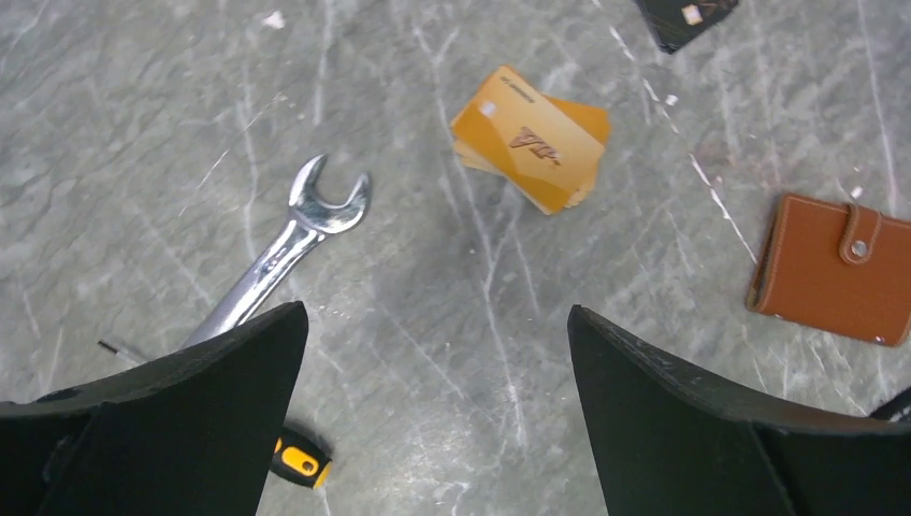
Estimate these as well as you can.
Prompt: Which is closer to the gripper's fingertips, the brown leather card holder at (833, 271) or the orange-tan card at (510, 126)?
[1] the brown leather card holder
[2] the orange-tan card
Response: [2]

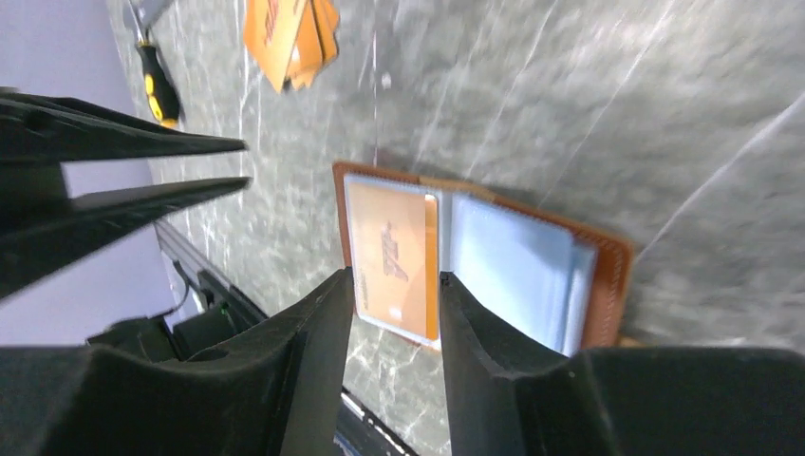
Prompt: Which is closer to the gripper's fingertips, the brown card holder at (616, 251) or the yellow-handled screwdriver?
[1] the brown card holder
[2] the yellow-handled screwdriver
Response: [1]

